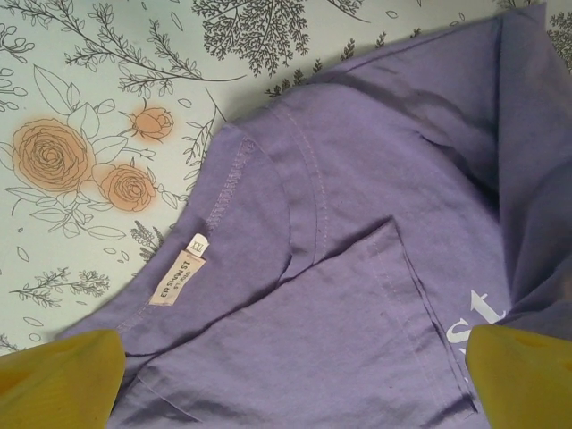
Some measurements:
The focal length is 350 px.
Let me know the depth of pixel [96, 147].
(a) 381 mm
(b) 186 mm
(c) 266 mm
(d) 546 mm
(b)
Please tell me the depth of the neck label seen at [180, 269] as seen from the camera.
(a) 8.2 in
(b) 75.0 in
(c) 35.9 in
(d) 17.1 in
(a)
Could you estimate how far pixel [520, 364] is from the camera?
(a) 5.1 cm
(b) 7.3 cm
(b)
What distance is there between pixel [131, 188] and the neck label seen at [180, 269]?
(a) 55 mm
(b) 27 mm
(a)
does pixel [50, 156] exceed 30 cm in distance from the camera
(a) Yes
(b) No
(b)
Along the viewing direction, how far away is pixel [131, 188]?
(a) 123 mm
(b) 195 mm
(b)
